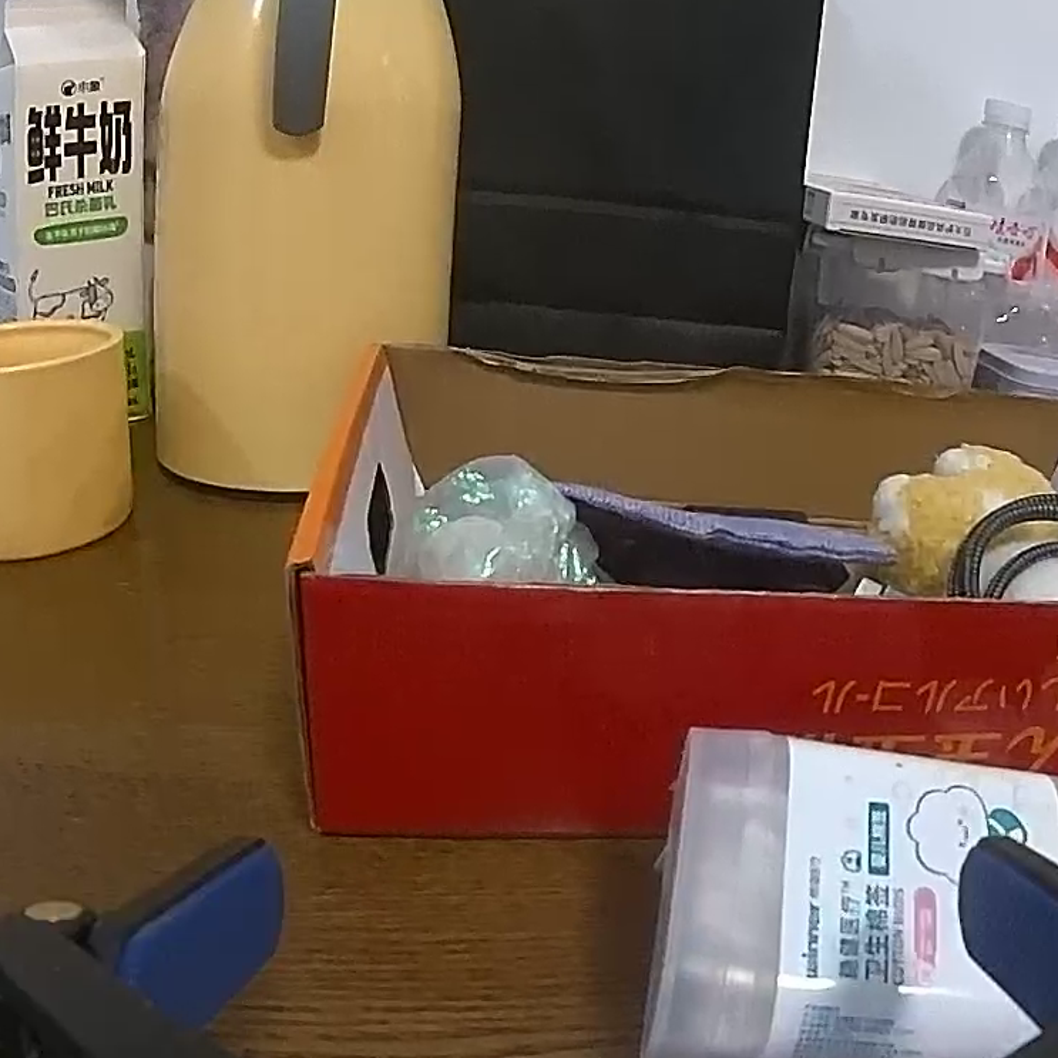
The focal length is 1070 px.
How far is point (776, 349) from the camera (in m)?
0.590
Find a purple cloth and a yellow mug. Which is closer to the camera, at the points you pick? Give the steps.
Purple cloth: at (702, 531), depth ≈ 30.4 cm
Yellow mug: at (19, 439), depth ≈ 34.9 cm
Comparison: 30.4 < 34.9
Closer: purple cloth
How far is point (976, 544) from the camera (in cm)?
32.1
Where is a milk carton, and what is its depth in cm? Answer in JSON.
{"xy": [76, 175], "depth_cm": 45.7}
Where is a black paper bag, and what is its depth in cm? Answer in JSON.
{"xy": [631, 104], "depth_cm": 53.5}
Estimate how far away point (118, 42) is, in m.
0.451
